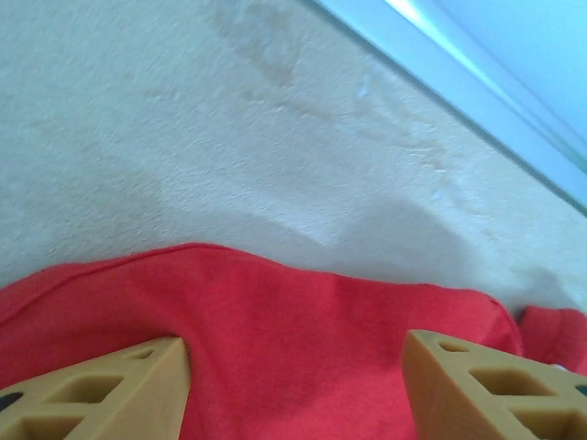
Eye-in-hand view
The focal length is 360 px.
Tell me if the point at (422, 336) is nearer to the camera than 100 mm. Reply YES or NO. YES.
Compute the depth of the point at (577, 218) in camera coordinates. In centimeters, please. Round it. About 21 cm.
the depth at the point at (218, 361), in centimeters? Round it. About 10 cm.
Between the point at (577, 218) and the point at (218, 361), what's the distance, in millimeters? About 223 mm.
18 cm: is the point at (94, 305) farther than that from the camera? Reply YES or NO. NO.
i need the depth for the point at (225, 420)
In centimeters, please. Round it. About 10 cm.
